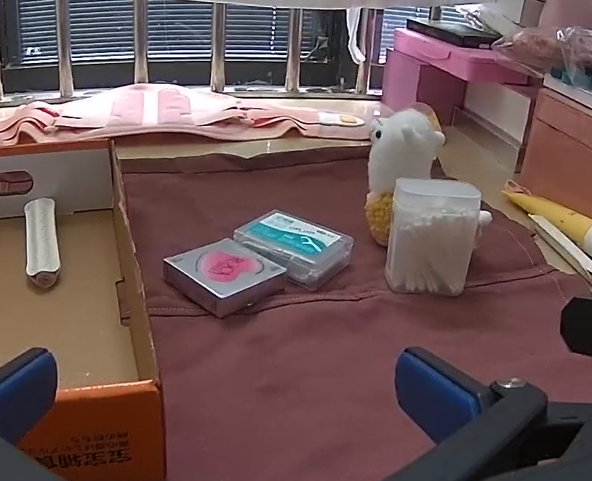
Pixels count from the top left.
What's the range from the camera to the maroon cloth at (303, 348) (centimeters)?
34.6 cm

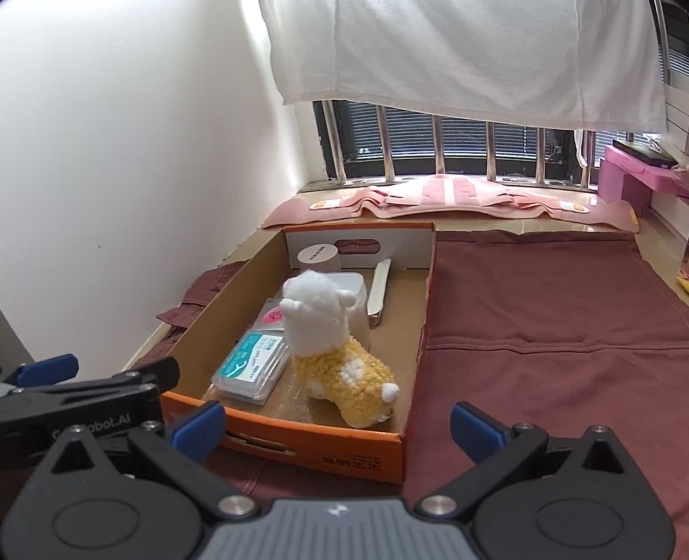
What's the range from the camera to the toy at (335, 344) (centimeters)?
27.9 cm

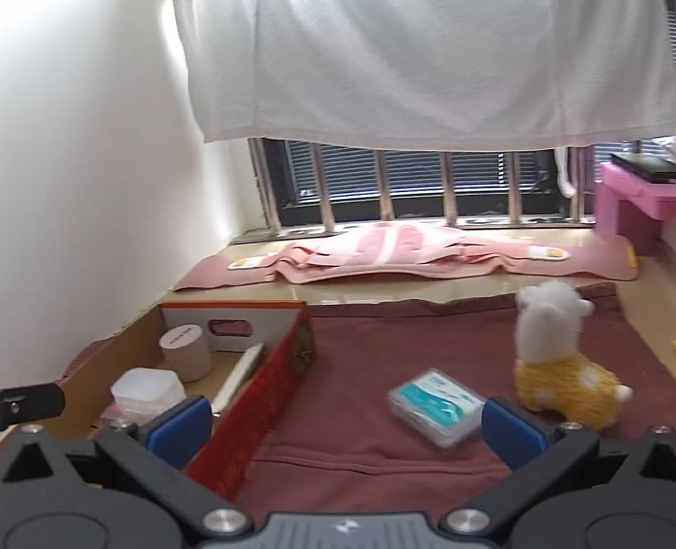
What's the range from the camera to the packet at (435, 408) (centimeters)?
33.4 cm

